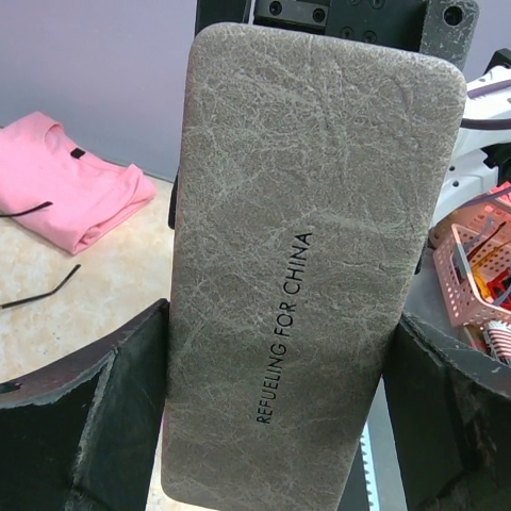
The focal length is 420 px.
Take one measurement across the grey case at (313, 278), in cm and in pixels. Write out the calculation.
Actual size ~ 6.3 cm
Edges: (173, 259), (405, 292)
Size in the image = sqrt((405 - 173)**2 + (292 - 259)**2) = 234 px
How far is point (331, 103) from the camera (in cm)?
9.4
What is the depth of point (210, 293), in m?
0.115
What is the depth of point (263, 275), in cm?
11.0
